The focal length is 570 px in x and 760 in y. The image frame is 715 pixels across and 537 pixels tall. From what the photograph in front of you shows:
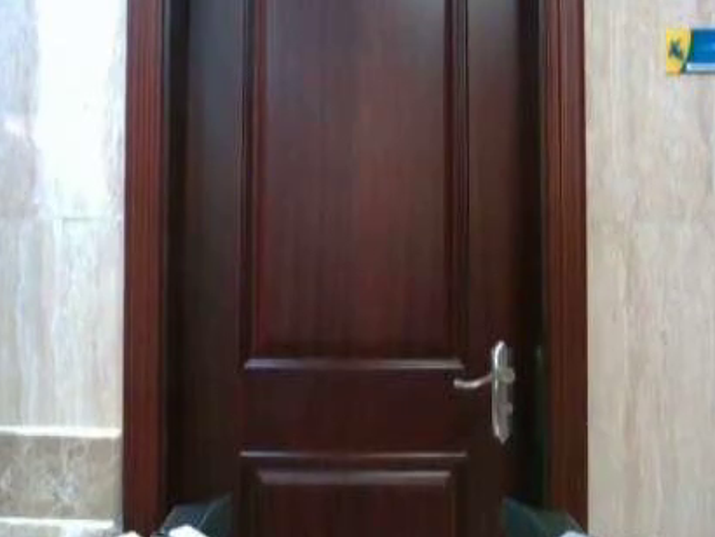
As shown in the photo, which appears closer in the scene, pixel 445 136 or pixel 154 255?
pixel 154 255

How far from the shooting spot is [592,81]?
105.7cm

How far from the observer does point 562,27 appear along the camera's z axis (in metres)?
1.05

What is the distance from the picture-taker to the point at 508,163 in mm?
1141

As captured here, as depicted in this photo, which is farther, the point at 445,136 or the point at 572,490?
the point at 445,136

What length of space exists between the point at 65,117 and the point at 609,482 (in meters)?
1.12

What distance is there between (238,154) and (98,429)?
1.546 ft

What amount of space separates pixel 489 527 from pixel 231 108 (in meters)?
0.80

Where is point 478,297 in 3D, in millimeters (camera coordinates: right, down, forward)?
(241, 45, 1122)

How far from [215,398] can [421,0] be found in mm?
719

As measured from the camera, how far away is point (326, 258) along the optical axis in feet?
3.68

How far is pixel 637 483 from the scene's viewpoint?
3.298 ft

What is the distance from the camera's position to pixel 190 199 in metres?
1.12

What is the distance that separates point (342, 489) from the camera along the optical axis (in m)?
1.09

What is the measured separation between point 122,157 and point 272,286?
1.091ft

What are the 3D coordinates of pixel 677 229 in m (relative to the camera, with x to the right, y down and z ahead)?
(0.584, -0.052, 1.047)

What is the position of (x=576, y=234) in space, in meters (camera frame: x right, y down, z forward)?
(0.389, -0.043, 1.016)

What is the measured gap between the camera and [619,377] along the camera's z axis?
102.0 cm

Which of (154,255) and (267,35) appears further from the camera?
(267,35)

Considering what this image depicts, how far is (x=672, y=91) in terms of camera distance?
1.06 m

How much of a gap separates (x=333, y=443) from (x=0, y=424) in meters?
0.61
